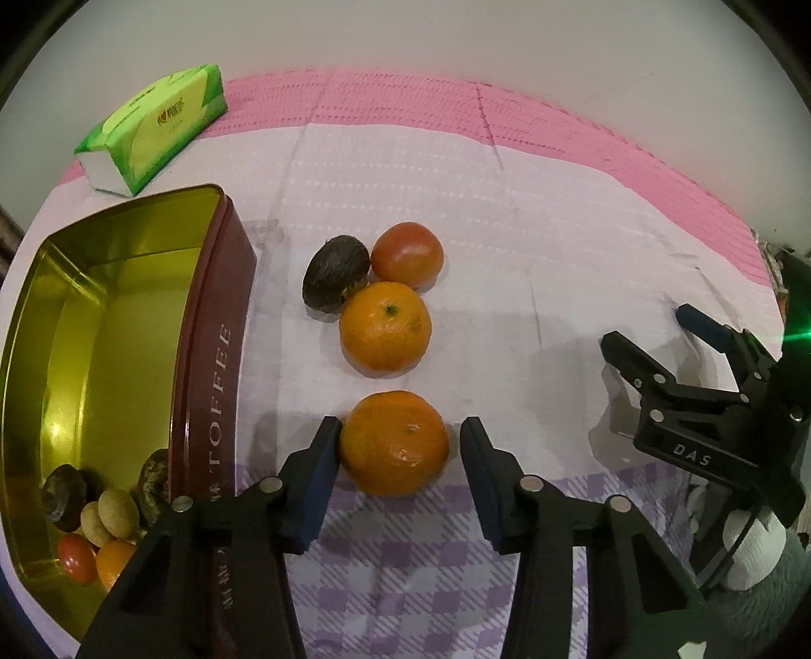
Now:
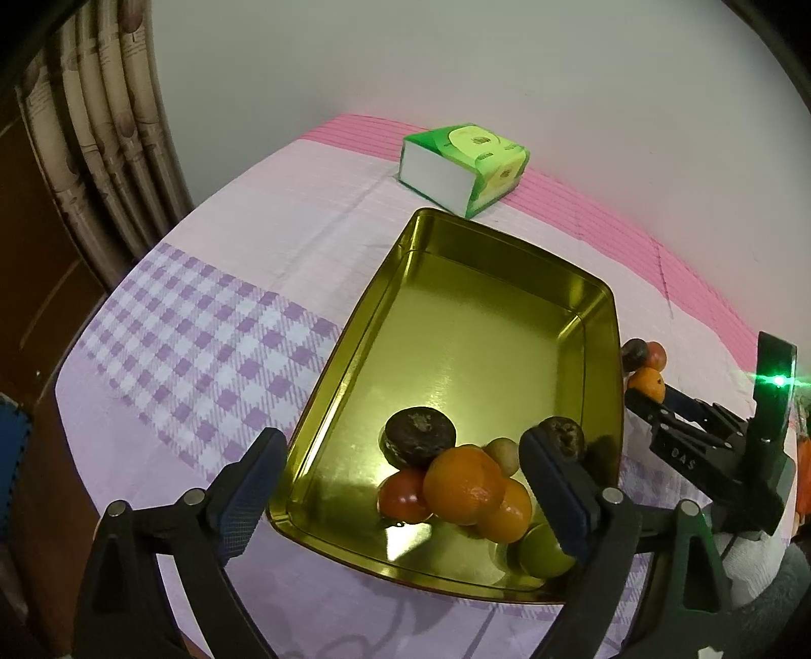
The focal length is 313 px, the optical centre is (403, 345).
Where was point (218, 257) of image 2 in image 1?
out of view
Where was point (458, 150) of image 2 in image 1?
[101, 133]
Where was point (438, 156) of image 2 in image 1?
[89, 153]
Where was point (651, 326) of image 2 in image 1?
[442, 196]
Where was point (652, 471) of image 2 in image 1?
[447, 496]
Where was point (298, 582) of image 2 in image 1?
out of view
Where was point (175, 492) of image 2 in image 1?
out of view
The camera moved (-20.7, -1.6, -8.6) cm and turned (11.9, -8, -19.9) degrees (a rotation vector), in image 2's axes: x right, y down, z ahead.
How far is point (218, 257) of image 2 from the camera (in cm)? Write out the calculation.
Same point in image 1: out of view, so can't triangulate
Estimated depth: about 23.6 cm
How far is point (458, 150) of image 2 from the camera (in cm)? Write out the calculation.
Same point in image 1: (101, 133)
Lens distortion: too large to triangulate
Estimated depth: about 26.2 cm
